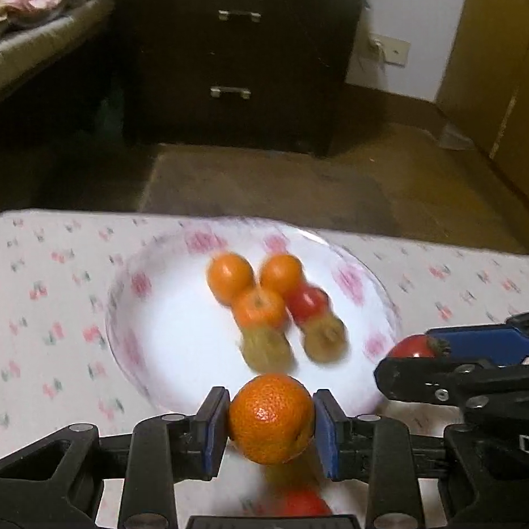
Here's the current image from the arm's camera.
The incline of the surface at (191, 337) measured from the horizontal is 3 degrees.
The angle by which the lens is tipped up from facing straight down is 52 degrees.
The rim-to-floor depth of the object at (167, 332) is 0.029 m.
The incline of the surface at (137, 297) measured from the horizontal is 43 degrees.
